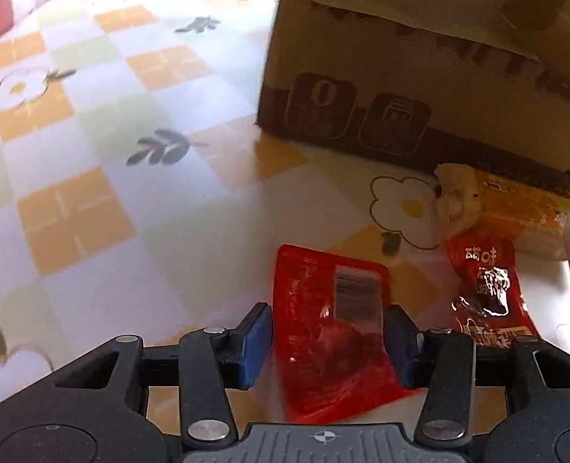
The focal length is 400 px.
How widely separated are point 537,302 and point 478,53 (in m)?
0.147

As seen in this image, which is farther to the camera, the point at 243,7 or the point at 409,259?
the point at 243,7

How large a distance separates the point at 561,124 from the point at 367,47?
130mm

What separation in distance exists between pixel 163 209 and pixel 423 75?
0.153 m

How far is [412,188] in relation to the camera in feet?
0.781

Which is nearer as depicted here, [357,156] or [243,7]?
[357,156]

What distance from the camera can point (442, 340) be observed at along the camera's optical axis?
94mm

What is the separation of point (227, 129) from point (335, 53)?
86mm

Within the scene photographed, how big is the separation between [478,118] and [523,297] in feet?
0.356

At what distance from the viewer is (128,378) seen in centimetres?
7.7

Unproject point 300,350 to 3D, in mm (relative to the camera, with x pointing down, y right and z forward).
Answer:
(46, 5, 149)

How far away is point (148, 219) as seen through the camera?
7.64 inches

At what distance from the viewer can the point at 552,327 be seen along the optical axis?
0.190 m

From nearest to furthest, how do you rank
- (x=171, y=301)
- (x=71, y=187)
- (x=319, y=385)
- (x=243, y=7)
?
(x=319, y=385) → (x=171, y=301) → (x=71, y=187) → (x=243, y=7)

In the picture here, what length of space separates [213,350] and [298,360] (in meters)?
0.060

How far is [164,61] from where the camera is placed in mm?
281

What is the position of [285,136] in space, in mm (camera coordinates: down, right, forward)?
(-58, 0, 240)

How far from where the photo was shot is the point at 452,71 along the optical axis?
18.5 cm

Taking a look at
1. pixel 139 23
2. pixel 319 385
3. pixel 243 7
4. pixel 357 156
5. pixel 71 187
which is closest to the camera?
pixel 319 385

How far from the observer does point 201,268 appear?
18.3cm

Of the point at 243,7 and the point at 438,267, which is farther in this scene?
the point at 243,7

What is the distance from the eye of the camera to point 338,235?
207 millimetres

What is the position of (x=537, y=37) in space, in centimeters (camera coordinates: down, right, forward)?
(-9.8, 12.5, 15.4)
